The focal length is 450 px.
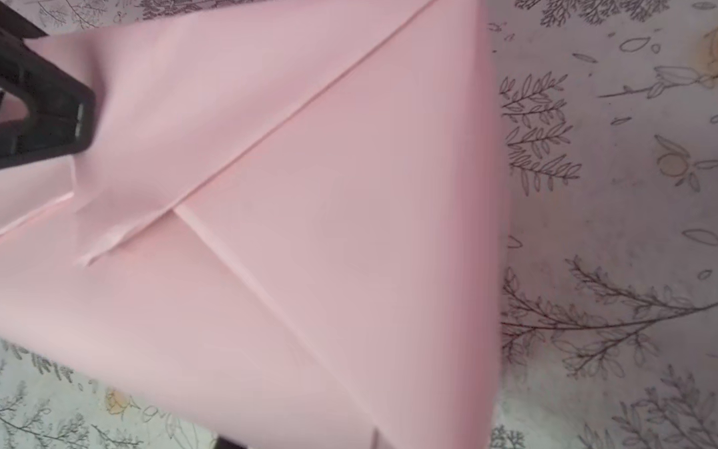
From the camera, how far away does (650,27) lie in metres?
0.189

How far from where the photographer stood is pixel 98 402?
0.794 feet

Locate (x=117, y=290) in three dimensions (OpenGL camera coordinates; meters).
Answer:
(-0.047, -0.012, -0.081)

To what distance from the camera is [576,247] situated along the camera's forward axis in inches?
7.30

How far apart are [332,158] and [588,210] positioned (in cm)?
13.5

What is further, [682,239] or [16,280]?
[682,239]

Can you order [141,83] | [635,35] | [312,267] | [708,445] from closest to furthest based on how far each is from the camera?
[312,267] → [141,83] → [708,445] → [635,35]

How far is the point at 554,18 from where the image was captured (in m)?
0.199

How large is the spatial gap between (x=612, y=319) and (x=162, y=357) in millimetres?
156

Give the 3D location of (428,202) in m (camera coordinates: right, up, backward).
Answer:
(0.010, 0.004, -0.075)

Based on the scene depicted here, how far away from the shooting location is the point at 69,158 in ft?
0.332

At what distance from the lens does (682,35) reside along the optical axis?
0.610 ft

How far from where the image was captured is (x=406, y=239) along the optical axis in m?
0.073

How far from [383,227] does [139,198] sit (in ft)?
0.166

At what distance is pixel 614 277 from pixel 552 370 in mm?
37

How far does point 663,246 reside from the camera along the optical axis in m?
0.178

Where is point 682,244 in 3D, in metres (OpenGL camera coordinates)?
(0.102, -0.004, -0.177)

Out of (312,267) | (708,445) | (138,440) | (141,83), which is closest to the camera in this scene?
(312,267)

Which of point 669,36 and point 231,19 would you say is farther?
point 669,36

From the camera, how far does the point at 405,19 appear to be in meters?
0.077

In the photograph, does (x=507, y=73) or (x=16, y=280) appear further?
(x=507, y=73)

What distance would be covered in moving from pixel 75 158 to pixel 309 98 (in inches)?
2.55

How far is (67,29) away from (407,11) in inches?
13.98
